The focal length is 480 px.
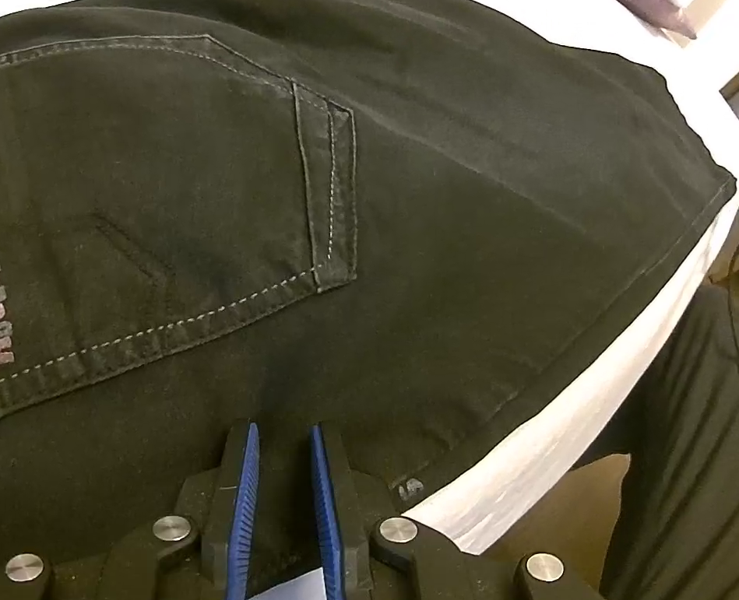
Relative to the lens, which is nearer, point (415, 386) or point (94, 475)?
point (94, 475)

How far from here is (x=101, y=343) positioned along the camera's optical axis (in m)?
0.12

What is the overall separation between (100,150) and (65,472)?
10.2 centimetres

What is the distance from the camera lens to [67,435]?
101 millimetres

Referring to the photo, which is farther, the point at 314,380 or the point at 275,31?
the point at 275,31

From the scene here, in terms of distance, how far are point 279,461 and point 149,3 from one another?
8.21 inches

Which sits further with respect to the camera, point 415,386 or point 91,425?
point 415,386

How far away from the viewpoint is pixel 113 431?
107 mm

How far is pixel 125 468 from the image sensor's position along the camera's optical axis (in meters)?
0.10

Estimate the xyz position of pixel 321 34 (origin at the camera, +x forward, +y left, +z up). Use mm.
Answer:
(207, 18, 128)

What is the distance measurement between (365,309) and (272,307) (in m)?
0.03

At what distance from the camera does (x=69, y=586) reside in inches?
2.23

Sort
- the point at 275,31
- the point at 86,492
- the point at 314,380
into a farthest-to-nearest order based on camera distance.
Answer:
the point at 275,31
the point at 314,380
the point at 86,492

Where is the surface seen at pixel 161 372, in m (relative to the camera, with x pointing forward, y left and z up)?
(0.119, 0.055, -0.019)

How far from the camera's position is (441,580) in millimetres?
66

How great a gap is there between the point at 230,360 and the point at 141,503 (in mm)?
46

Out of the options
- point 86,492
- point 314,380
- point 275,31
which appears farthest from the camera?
point 275,31

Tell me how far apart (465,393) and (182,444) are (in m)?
0.09

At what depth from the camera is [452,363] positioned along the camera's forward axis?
159mm

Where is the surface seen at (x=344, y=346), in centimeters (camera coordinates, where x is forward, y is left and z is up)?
(14.6, 0.7, -1.4)

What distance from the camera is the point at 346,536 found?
79 mm

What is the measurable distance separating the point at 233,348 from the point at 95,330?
0.04 meters

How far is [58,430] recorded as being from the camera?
0.10 metres
